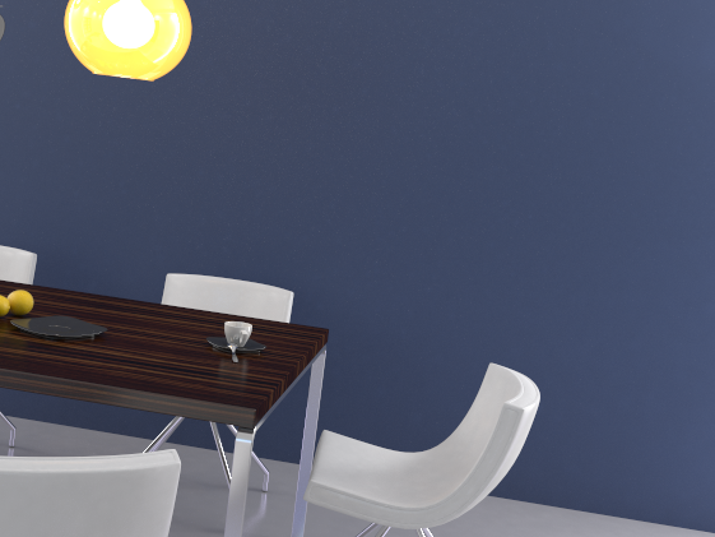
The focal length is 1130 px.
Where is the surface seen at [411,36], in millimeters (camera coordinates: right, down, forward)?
(220, -952, 4596)

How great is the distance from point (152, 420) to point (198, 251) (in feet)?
2.51

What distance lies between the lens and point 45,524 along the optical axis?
6.83 feet

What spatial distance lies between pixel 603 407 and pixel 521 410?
178 cm

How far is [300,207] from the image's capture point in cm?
474

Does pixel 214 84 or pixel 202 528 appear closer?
pixel 202 528

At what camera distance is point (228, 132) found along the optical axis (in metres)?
4.74

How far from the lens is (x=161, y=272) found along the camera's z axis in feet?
15.9

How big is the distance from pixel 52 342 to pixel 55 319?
241 mm

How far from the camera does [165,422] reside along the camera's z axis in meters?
4.92

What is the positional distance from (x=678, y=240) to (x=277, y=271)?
1649 millimetres

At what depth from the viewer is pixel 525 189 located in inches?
181

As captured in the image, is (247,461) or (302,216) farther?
(302,216)

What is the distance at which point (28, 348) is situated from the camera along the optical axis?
300cm

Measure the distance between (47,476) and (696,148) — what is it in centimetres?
322

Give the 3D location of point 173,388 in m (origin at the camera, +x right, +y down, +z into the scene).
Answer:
(-0.45, 0.29, 2.79)

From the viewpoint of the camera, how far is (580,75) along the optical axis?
4.53 metres

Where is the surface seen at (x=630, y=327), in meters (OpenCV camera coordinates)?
(1.11, 0.24, 4.62)

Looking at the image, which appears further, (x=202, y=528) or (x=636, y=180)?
(x=636, y=180)

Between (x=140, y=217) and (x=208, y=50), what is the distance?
771 mm

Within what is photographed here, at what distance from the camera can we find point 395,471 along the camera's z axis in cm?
342

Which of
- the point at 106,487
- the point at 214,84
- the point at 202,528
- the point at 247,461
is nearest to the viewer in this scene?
the point at 106,487

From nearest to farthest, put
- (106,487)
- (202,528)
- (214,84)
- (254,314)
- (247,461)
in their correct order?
(106,487), (247,461), (202,528), (254,314), (214,84)
